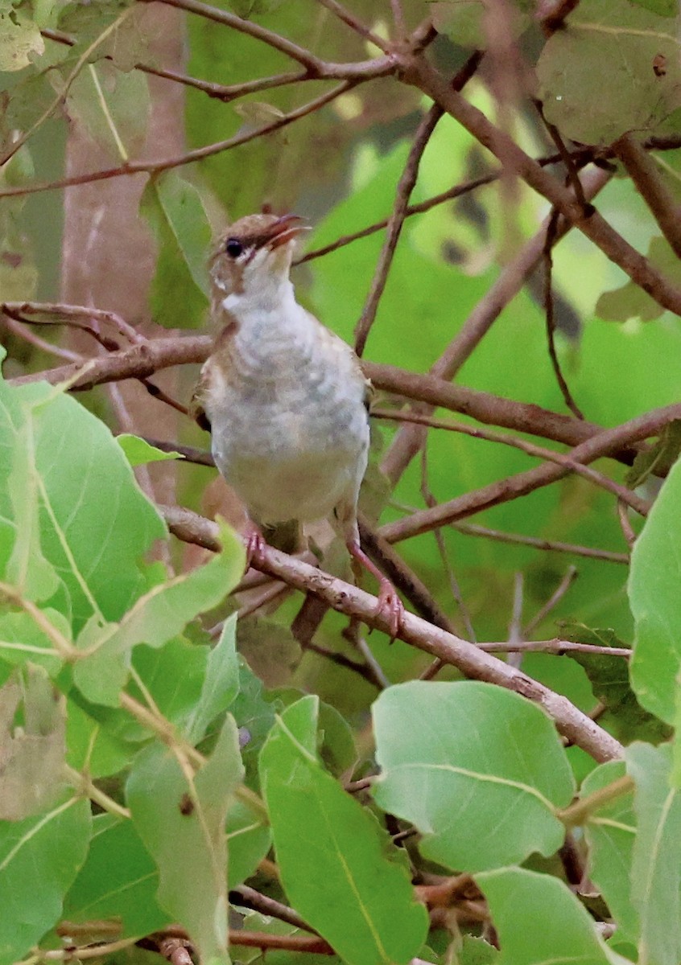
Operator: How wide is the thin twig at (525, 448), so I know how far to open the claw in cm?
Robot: around 0.4 cm
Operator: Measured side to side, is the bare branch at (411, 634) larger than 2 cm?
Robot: no
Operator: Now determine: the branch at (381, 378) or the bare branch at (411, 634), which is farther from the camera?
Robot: the branch
